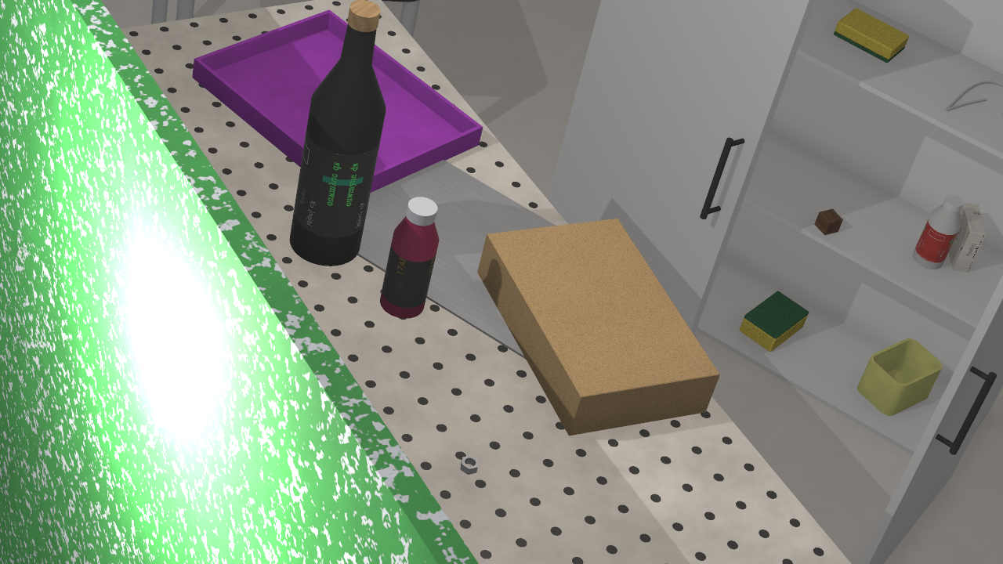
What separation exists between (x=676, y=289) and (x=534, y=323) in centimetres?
121.7

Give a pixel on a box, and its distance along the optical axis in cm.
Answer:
[596,326], 185.8 cm

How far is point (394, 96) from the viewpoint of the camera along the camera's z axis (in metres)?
2.184

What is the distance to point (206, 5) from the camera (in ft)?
12.253

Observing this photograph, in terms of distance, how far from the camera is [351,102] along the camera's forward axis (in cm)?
180.4

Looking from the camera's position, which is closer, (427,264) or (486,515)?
(486,515)

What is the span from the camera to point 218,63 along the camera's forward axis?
215.1 cm

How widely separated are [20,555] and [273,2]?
2260mm

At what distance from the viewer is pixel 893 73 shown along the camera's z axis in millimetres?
2877

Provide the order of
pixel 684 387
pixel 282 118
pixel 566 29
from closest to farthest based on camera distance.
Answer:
pixel 684 387, pixel 282 118, pixel 566 29

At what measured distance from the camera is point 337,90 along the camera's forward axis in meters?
1.803

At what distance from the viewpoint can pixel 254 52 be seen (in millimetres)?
2187

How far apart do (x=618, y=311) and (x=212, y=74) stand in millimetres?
574

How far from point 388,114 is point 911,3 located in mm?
1172

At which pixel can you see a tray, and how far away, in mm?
(295, 68), 2187 mm

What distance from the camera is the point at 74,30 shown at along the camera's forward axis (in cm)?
124.4

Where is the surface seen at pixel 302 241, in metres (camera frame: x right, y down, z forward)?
(-0.210, -0.043, 1.922)

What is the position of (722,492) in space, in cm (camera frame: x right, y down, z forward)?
(21.9, 20.8, 180.0)

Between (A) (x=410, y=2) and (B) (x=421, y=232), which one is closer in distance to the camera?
(B) (x=421, y=232)
